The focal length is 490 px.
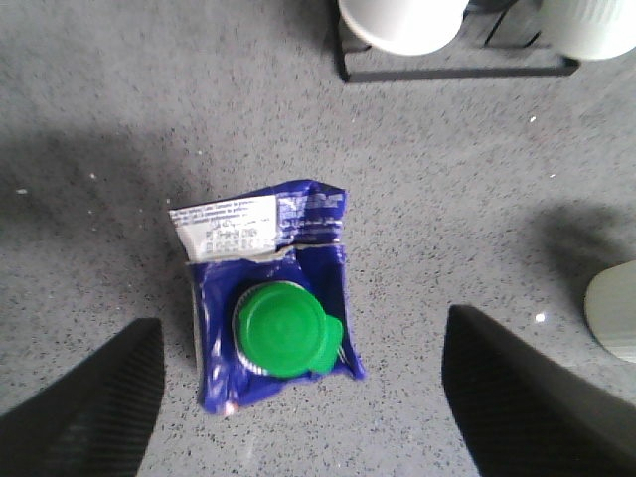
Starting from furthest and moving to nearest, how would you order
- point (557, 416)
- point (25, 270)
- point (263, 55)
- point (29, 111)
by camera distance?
1. point (263, 55)
2. point (29, 111)
3. point (25, 270)
4. point (557, 416)

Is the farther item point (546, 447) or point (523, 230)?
point (523, 230)

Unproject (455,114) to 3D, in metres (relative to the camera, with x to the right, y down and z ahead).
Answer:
(0.126, -0.093, 0.449)

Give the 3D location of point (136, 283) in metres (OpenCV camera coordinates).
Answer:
(-0.135, 0.050, 0.364)

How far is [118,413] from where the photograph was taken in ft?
0.276

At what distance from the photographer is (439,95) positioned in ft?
1.485

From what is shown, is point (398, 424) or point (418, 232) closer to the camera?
point (398, 424)

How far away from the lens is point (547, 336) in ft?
1.295

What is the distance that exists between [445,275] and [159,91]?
0.931 feet

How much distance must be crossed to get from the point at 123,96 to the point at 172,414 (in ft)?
0.831

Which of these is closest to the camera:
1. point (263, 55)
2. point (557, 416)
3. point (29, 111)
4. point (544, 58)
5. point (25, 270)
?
point (557, 416)

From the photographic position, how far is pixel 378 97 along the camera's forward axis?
44.3 cm

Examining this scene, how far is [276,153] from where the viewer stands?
0.411 meters

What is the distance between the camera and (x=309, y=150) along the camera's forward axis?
41.7cm

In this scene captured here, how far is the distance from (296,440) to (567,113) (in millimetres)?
379

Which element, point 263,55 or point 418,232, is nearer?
point 418,232

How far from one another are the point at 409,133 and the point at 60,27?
1.030 feet

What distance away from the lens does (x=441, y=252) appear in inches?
15.99

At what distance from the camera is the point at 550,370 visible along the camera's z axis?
0.266 ft

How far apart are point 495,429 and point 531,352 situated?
15 millimetres

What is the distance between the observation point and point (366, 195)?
1.352 ft

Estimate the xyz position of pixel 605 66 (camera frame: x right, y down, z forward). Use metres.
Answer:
(0.287, -0.150, 0.491)

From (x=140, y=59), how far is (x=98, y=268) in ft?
0.599
